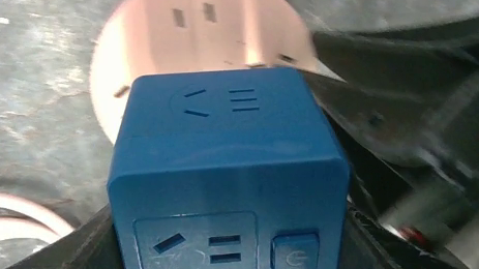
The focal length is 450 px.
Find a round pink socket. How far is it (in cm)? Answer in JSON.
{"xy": [191, 13], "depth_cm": 18.6}
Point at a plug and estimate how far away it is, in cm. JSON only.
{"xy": [228, 200], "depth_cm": 10.8}
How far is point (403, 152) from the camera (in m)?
0.101
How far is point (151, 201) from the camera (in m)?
0.106
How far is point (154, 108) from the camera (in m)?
0.127
